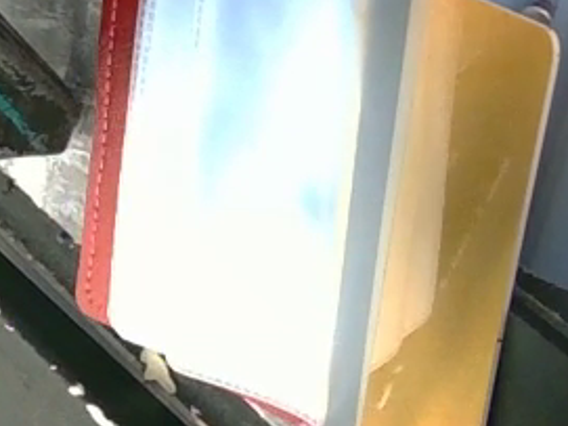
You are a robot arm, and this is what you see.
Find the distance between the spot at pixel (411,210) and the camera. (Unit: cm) 12.5
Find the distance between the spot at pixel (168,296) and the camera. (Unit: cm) 18.3
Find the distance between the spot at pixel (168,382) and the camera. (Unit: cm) 21.5
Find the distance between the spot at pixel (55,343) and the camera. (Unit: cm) 22.5
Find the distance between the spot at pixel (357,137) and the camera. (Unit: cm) 14.9
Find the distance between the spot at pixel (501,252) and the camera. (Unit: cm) 11.1
